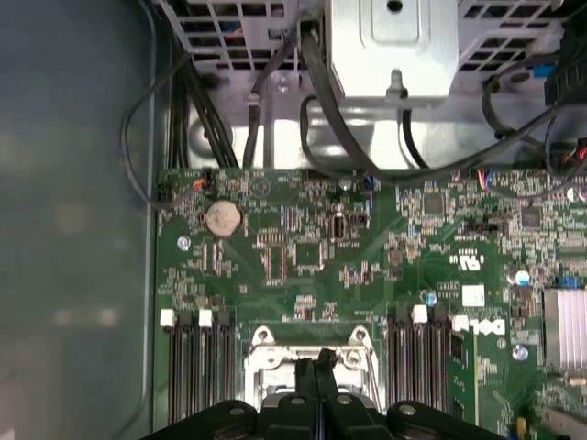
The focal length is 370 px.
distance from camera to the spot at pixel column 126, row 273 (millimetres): 184
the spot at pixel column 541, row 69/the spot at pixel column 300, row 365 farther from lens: spot at pixel column 541, row 69
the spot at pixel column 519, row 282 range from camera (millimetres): 205
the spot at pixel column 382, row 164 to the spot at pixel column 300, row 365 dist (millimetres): 138
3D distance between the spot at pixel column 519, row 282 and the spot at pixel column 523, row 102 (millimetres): 119
